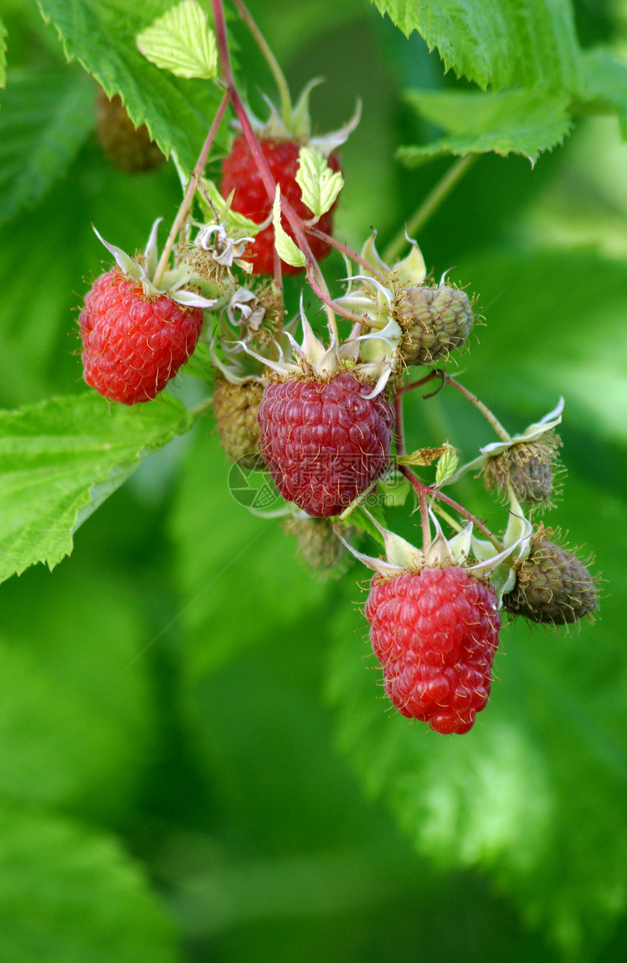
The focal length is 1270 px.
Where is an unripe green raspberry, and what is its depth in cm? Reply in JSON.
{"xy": [552, 584], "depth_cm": 17.6}
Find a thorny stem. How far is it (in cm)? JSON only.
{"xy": [189, 192], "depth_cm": 17.9}
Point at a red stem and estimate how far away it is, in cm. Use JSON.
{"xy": [346, 252], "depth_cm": 17.8}
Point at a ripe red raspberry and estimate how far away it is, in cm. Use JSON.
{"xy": [434, 644], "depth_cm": 17.3}
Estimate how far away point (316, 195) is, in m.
0.177
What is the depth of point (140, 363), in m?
0.181
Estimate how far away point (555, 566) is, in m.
0.178
